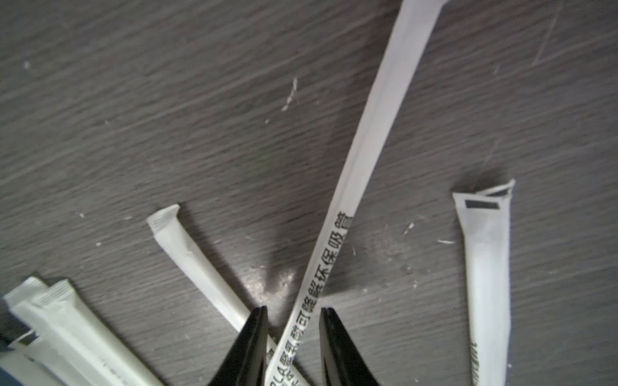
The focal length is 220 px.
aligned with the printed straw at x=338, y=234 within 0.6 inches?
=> Nope.
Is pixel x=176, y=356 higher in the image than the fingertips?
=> Nope.
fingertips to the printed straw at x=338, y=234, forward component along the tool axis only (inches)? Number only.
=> 0.6
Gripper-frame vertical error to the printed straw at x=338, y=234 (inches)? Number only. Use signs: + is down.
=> -1.2
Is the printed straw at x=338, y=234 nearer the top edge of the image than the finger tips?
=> Yep.
